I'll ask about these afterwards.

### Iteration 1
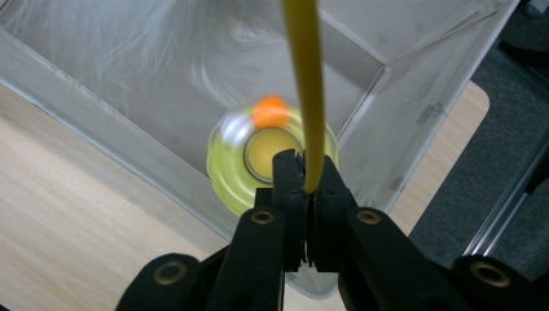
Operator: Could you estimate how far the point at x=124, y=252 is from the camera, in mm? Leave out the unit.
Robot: 362
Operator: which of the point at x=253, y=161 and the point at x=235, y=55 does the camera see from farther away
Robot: point at x=235, y=55
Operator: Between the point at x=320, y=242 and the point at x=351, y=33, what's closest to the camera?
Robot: point at x=320, y=242

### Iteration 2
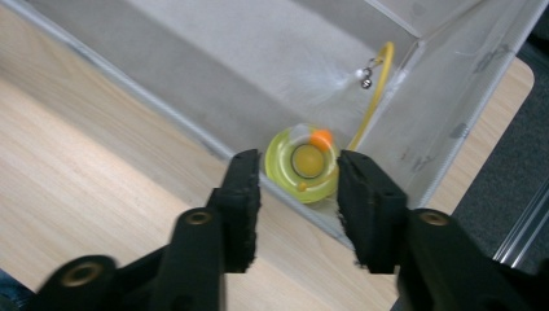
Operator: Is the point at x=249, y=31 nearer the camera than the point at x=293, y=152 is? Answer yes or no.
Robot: no
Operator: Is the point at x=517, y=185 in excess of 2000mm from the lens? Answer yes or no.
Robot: no
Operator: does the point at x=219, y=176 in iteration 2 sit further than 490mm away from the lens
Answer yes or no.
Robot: no
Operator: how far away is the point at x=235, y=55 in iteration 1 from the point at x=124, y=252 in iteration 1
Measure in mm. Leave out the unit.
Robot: 295
